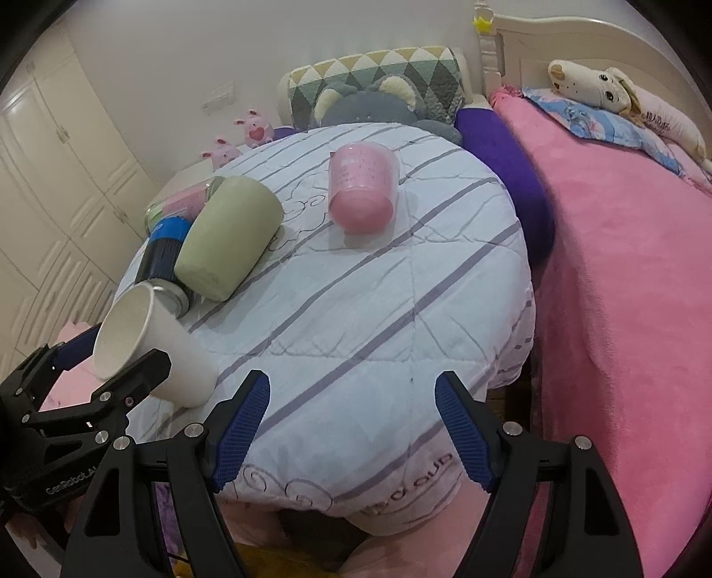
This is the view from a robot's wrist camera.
[INFO] spatial distance the point at (253, 363) to the cup near (151, 343) (mm): 79
[INFO] the cup near (151, 343) z-depth (mm): 126
[INFO] range the point at (410, 173) to the point at (447, 320) (mm): 180
[INFO] the point at (253, 363) camera range (mm): 188
[INFO] straight-line distance the point at (526, 174) to the point at (282, 87) (mm): 960
[INFO] range to the point at (526, 174) (mm): 439
[INFO] the point at (345, 79) z-depth (mm): 747
[INFO] camera range to the point at (322, 522) (mm): 321
